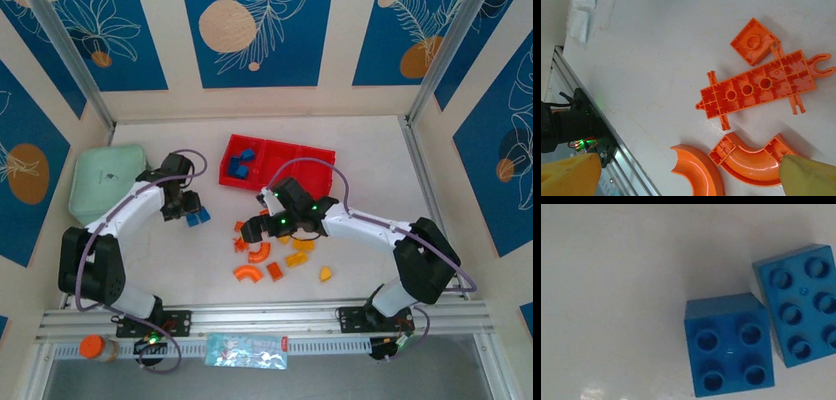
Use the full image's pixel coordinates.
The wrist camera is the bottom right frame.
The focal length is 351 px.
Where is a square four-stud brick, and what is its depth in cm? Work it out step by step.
Location: (728, 344)
Edge pixels: (688, 349), (770, 339)
Apparent size = √((770 - 688)² + (349 - 339)²) = 83 px
Actual size ≈ 3.1 cm
Distance from the camera = focal length × actual size / apparent size = 351 × 3.1 / 83 = 13.1 cm
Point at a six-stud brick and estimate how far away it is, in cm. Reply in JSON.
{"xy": [803, 303], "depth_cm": 15.0}
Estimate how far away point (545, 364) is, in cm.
16.9
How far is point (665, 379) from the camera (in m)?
0.174
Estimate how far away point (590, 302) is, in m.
0.164
